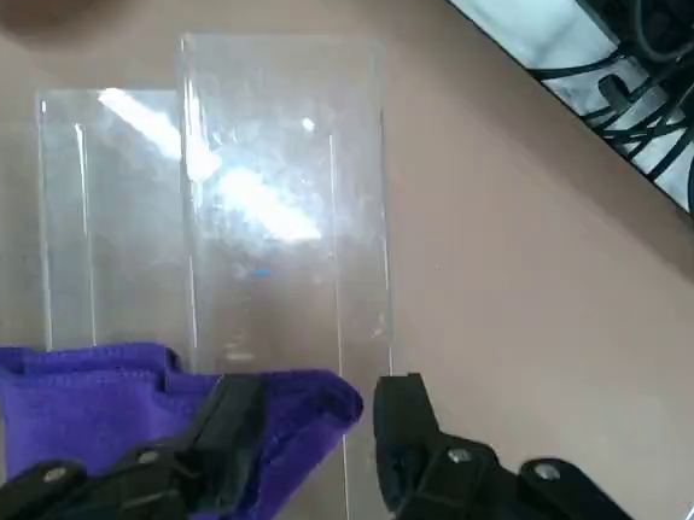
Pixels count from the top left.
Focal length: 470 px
Prompt: What is the range offset of point (152, 48) behind point (86, 381)?
Response: 4.1 inches

Prompt: distance camera point (56, 158)
Response: 12.1 inches

Prompt: Of point (129, 132) and point (683, 430), is the latter farther from the camera?
Response: Yes

